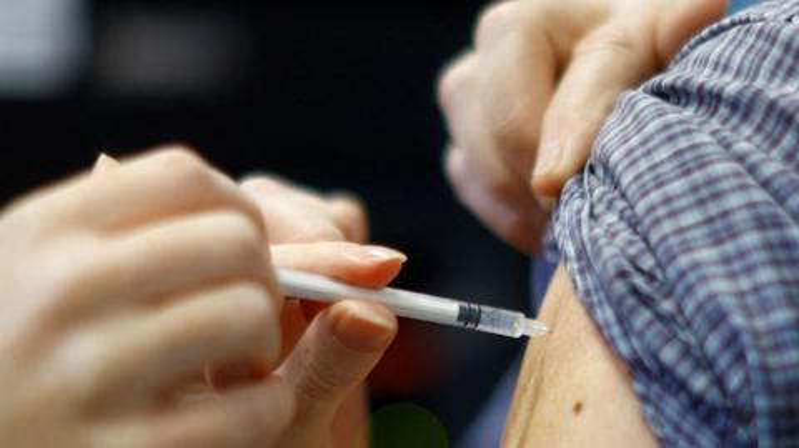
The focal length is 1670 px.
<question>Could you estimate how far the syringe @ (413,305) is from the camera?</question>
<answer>about 39.3 centimeters</answer>
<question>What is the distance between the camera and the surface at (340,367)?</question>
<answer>about 37.8 centimeters</answer>
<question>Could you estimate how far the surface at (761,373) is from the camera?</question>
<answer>about 35.2 centimeters</answer>
